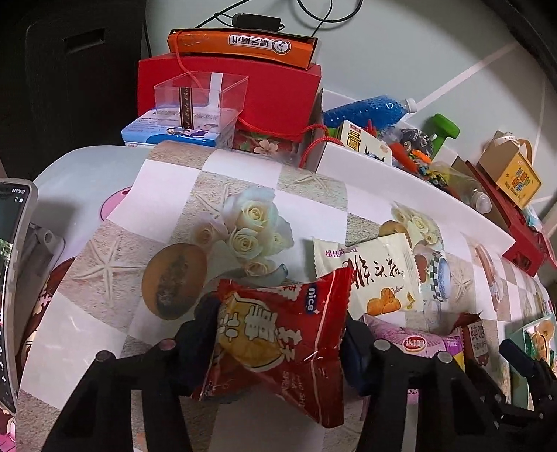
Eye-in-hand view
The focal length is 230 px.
In this photo, does the point at [105, 215] lie less than 70 millimetres from the point the shot was taken from? Write 1 for yes and 0 for no.
0

Determine whether the point at [136, 324] is located at a distance greater than 60 millimetres from the camera. Write 1 for yes and 0 for no.
1

Find the distance between the point at [177, 228] and the camera. Measure in mm.
151

From this vantage point, how far off is the point at [375, 186] in mm?
239

Based on this photo, what's the distance between the point at [437, 214] and the point at [98, 349] in mm?
360

Say how far the point at [105, 215] is from the point at [375, 186]. Measure in mm.
270

